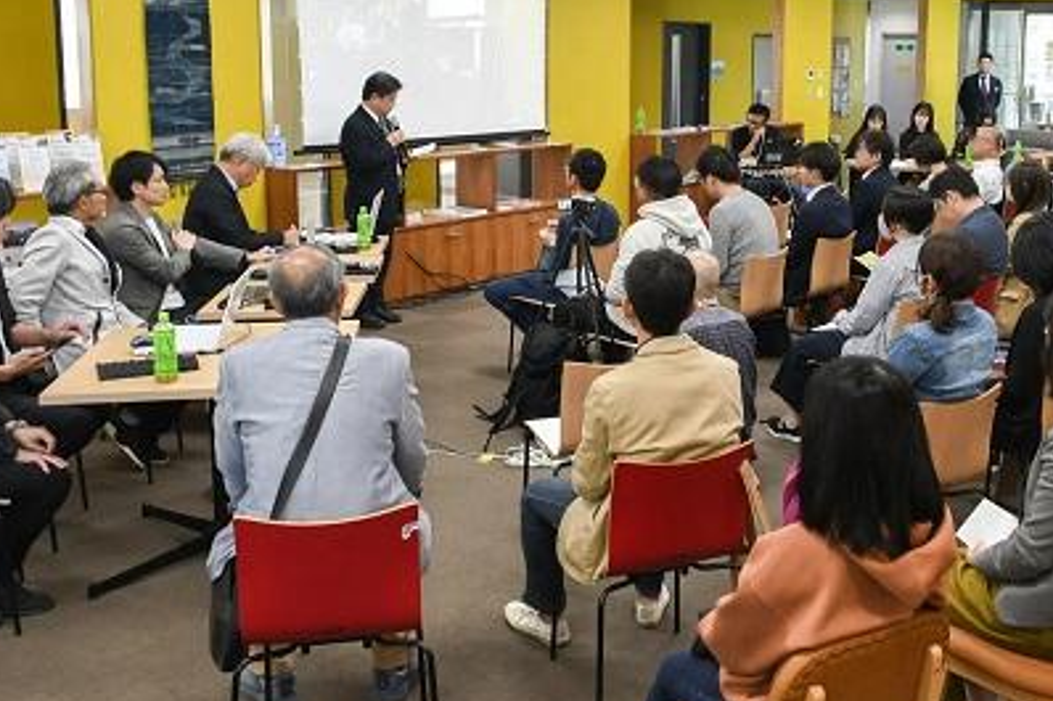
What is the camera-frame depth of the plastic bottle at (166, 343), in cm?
366.0
